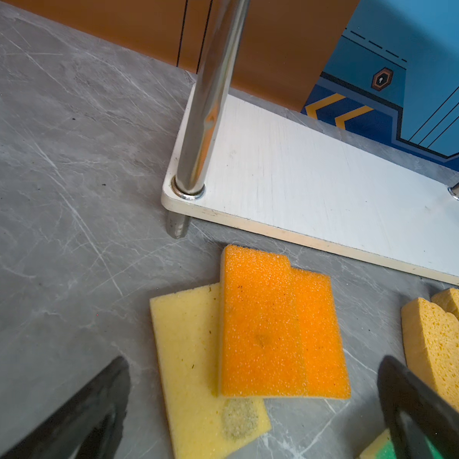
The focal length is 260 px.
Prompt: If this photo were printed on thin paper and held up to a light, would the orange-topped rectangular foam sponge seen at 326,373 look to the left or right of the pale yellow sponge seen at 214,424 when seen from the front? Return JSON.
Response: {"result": "right"}

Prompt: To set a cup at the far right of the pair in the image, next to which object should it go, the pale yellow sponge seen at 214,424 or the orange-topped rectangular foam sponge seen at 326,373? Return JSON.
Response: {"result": "the orange-topped rectangular foam sponge"}

